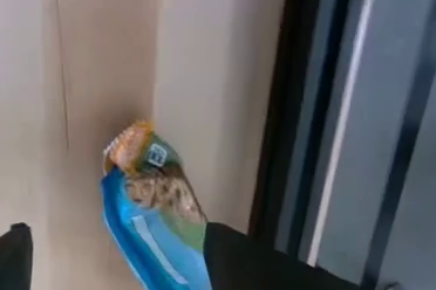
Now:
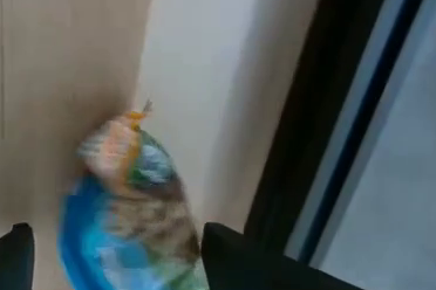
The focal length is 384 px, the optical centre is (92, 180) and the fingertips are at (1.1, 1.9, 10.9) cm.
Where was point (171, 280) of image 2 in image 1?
[187, 237]
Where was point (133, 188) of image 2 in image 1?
[142, 172]
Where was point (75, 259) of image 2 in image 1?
[120, 223]
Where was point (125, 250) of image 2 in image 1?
[150, 217]
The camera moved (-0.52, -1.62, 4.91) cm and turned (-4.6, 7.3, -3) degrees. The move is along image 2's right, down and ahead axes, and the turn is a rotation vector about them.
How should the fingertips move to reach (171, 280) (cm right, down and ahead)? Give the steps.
Match in image 1: (187, 237)
Lens distortion: small
Corrected for the turn = (187, 237) rotated by (4.6, -7.3, 3) degrees = (134, 208)
Disparity in y = 208 - 280 = -72 px
Pixels from centre = 208 - 180 = 28 px
Depth = (focal length * move down - pixels from centre * move ahead) / disparity = (384 * (-1.62) - 28 * 4.91) / (-72) = (-622.08 - 137.48) / (-72) = -759.56 / (-72) = 10.5 cm
Right of the camera = (x - centre x) * depth / focal length = (171 - 92) * 10.5 / 384 = 2.2 cm
Down from the camera = (y - centre y) * depth / focal length = (280 - 180) * 10.5 / 384 = 2.7 cm
From the fingertips = (right, down, depth) - fingertips = (2.2, 2.7, 10.5) - (1.1, 1.9, 10.9) = (1.1, 0.8, -0.4) cm
Between the fingers? yes
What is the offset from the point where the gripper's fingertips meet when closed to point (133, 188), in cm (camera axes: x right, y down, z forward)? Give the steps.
Match in image 1: (142, 172)
Lens distortion: small
Corrected for the turn = (142, 172) rotated by (4.6, -7.3, 3) degrees = (94, 143)
Disparity in y = 143 - 188 = -45 px
Pixels from centre = 143 - 180 = -37 px
Depth = (focal length * move down - pixels from centre * move ahead) / disparity = (384 * (-1.62) - (-37) * 4.91) / (-45) = (-622.08 - (-181.67)) / (-45) = -440.41 / (-45) = 9.8 cm
Right of the camera = (x - centre x) * depth / focal length = (133 - 92) * 9.8 / 384 = 1.0 cm
Down from the camera = (y - centre y) * depth / focal length = (188 - 180) * 9.8 / 384 = 0.2 cm
From the fingertips = (right, down, depth) - fingertips = (1.0, 0.2, 9.8) - (1.1, 1.9, 10.9) = (-0.1, -1.7, -1.1) cm
Between the fingers? no
